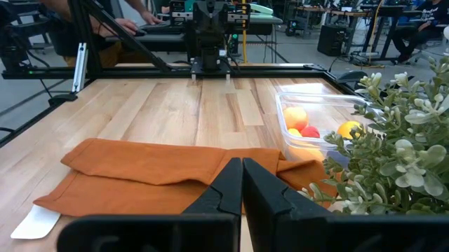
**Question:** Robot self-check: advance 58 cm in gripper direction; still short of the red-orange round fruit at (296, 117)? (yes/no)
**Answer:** no

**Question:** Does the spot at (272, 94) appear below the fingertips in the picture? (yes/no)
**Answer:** no

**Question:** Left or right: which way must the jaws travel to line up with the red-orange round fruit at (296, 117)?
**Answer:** right

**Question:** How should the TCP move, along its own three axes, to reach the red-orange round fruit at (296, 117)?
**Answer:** 11.8 cm to the right, 6.5 cm down, 28.4 cm forward

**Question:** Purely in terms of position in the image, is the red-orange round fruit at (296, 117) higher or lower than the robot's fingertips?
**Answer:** higher

